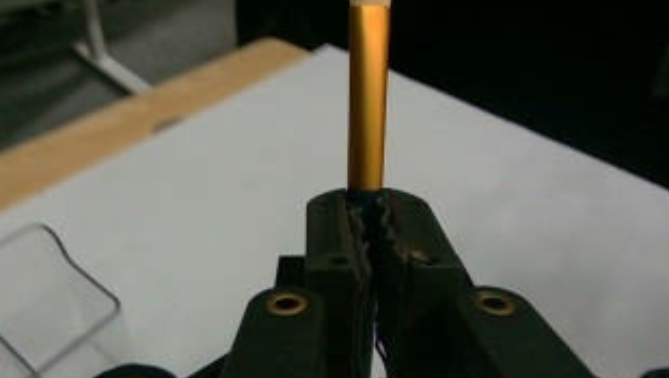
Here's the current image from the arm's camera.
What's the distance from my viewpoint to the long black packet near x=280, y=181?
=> I can't tell, because I don't see any long black packet.
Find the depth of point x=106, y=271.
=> I'd say 0.324 m.
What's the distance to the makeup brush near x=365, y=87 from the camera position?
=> About 0.086 m.
